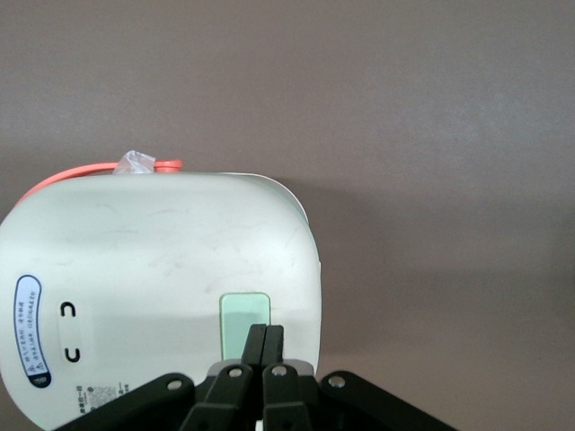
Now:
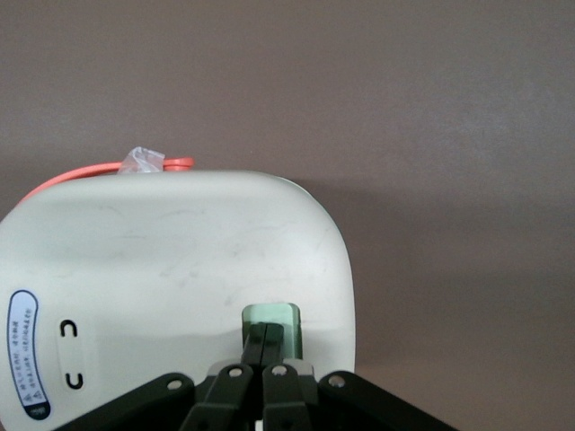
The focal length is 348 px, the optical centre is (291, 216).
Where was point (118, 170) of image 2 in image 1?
[113, 170]
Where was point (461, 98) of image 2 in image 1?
[437, 106]
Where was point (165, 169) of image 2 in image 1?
[156, 170]
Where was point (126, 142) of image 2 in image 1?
[121, 137]
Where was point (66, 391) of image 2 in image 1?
[65, 364]
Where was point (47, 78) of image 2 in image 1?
[46, 74]
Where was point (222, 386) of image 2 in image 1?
on the gripper
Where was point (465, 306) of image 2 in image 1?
[435, 300]
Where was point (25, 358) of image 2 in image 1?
[29, 334]
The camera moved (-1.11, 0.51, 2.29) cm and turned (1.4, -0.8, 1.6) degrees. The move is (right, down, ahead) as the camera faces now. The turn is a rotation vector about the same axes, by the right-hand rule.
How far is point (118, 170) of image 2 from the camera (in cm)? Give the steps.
Same point in image 1: (113, 170)
Lens distortion: small
With the camera's turn undone = (113, 170) rotated by (-1.4, 0.8, -1.6) degrees = (118, 184)
Disparity in y = 184 - 170 = 14 px
Pixels from centre = 184 - 216 = -32 px
Depth = (focal length × move down - pixels from centre × move ahead) / disparity = (348 × 0.51 - (-32) × 2.29) / 14 = (177.48 - (-73.28)) / 14 = 250.76 / 14 = 17.9 cm
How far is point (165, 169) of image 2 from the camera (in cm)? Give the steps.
Same point in image 1: (156, 170)
Lens distortion: small
With the camera's turn undone = (156, 170) rotated by (-1.4, 0.8, -1.6) degrees = (161, 183)
Disparity in y = 183 - 169 = 14 px
Pixels from centre = 183 - 216 = -33 px
Depth = (focal length × move down - pixels from centre × move ahead) / disparity = (348 × 0.51 - (-33) × 2.29) / 14 = (177.48 - (-75.57)) / 14 = 253.05 / 14 = 18.1 cm
